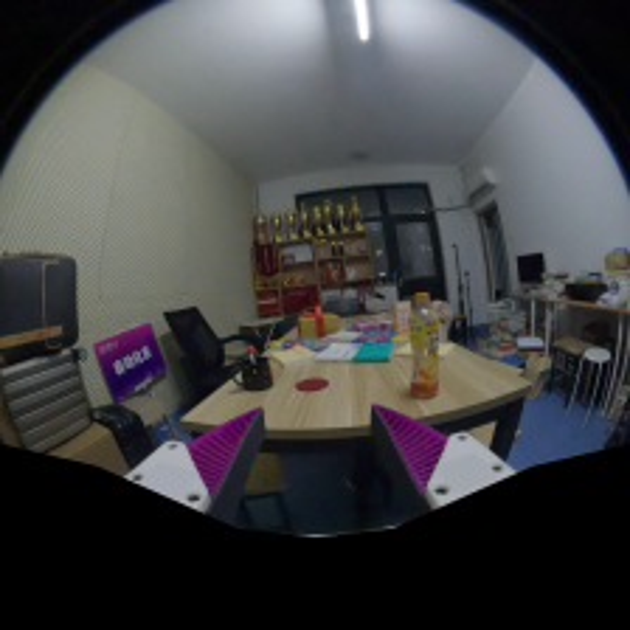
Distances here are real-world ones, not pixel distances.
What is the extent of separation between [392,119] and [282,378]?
10.659 feet

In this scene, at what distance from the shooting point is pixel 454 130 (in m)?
2.26

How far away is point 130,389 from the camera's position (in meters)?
1.25

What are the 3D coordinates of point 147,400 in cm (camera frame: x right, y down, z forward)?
(-107.4, 55.5, 122.7)

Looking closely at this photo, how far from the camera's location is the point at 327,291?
3.83 meters

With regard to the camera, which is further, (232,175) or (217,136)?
(232,175)

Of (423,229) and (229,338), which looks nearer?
(229,338)

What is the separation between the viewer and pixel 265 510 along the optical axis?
940mm

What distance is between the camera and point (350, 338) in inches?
44.01

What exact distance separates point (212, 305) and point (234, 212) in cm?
149.7

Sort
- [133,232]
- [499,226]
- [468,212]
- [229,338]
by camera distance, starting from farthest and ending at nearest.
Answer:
1. [468,212]
2. [499,226]
3. [229,338]
4. [133,232]

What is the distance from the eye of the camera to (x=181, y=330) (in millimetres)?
1621

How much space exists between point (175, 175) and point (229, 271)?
4.823 ft

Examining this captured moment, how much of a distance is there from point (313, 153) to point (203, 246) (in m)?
2.16

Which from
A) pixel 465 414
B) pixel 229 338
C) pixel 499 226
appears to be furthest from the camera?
pixel 499 226

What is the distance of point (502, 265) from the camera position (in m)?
3.25

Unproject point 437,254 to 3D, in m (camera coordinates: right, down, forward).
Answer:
(2.112, -1.031, 3.810)

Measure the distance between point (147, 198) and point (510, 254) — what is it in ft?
14.22

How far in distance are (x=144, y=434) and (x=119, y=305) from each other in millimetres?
933

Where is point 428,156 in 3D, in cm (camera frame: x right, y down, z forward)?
(191.9, -266.9, 317.9)

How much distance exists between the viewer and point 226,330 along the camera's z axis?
9.494 feet

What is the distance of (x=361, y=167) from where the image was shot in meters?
3.73
